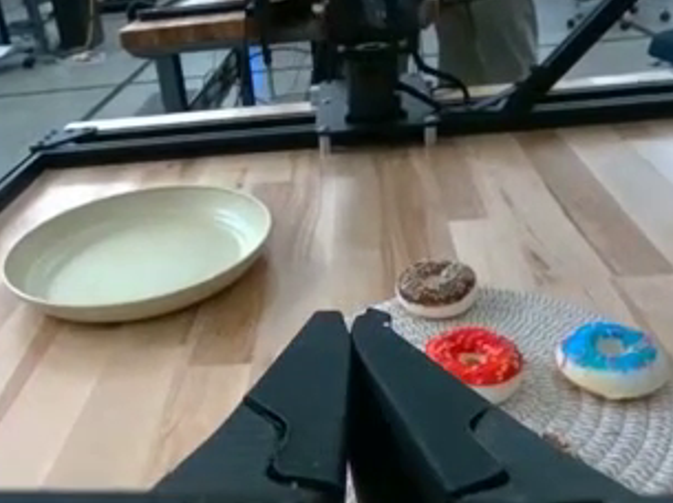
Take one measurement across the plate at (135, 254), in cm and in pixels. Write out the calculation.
Physical size ≈ 19.5 cm
Opposite edges: (7, 283), (270, 225)
Size in pixels = √((270 − 7)² + (283 − 225)²) = 269 px
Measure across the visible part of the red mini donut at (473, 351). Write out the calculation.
Physical size ≈ 4.5 cm
Opposite edges: (444, 333), (515, 380)
Size in pixels = √((515 − 444)² + (380 − 333)²) = 85 px
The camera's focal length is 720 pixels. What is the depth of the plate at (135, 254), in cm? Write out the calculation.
Depth = focal length × physical size ÷ size in pixels = 720 × 19.5 ÷ 269 = 52.2 cm
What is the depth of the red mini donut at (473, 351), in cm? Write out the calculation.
Depth = focal length × physical size ÷ size in pixels = 720 × 4.5 ÷ 85 = 38.1 cm
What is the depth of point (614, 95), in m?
0.78
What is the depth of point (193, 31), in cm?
176.1
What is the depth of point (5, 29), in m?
5.04
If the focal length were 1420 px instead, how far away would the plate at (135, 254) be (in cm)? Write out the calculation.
Depth = focal length × physical size ÷ size in pixels = 1420 × 19.5 ÷ 269 = 102.9 cm
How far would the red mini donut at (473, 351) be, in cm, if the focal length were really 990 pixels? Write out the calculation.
Depth = focal length × physical size ÷ size in pixels = 990 × 4.5 ÷ 85 = 52.4 cm
